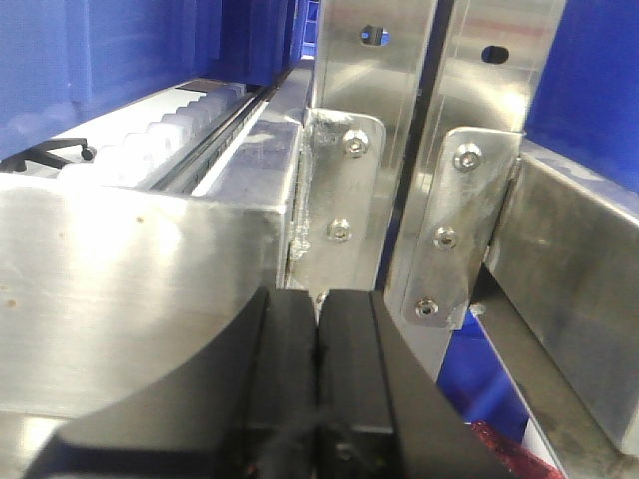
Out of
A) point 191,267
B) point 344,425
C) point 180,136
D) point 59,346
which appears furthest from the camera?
point 180,136

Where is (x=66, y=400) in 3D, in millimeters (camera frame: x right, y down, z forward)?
(-69, 52, 141)

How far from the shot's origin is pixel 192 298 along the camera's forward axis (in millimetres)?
113

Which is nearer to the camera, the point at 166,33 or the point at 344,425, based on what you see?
the point at 344,425

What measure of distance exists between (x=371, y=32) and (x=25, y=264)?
168 mm

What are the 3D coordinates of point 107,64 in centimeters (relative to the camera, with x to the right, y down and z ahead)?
(-11.6, -8.9, 28.6)

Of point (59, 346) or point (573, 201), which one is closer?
point (59, 346)

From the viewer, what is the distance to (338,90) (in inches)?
9.07

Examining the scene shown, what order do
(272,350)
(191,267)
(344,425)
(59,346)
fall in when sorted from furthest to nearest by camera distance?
(59,346), (191,267), (272,350), (344,425)

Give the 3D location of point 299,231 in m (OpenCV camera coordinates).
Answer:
(-0.005, 0.007, 0.264)

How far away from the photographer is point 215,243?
0.344 feet

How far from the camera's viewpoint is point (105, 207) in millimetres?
115

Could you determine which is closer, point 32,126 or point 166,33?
point 32,126

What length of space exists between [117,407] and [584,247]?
20.0 cm

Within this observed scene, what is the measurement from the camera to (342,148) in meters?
0.243

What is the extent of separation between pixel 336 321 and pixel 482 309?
0.755 feet

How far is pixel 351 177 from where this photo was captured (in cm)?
25.2

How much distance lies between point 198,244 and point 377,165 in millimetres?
158

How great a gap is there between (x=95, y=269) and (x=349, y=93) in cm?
14.9

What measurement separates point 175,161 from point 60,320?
0.582 ft

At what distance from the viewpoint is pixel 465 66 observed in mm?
230

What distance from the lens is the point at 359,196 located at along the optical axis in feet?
0.843

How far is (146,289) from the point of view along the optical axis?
0.392 feet
